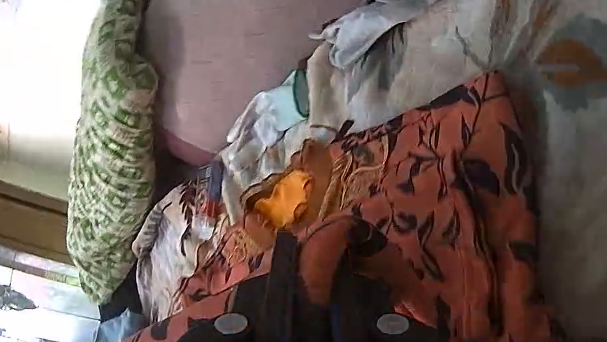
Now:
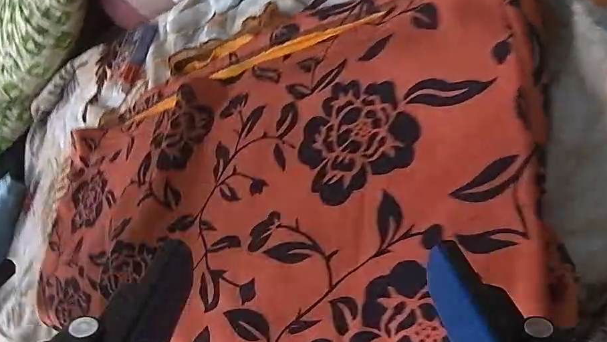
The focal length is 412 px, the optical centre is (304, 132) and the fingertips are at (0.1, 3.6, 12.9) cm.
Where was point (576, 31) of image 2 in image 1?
[549, 120]
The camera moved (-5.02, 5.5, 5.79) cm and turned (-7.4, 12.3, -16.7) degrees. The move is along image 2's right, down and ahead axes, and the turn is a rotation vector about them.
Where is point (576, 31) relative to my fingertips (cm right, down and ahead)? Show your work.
Same point in image 1: (549, 120)
Lens distortion: too large to triangulate
Depth by eye ≈ 18.6 cm
Right of the camera ≈ 15.0 cm
Down from the camera ≈ -5.6 cm
Offset = (right, down, depth) − fingertips = (15.0, -5.6, 18.6) − (0.1, 3.6, 12.9) = (14.9, -9.2, 5.7) cm
Would closing now pinch that exact spot? no
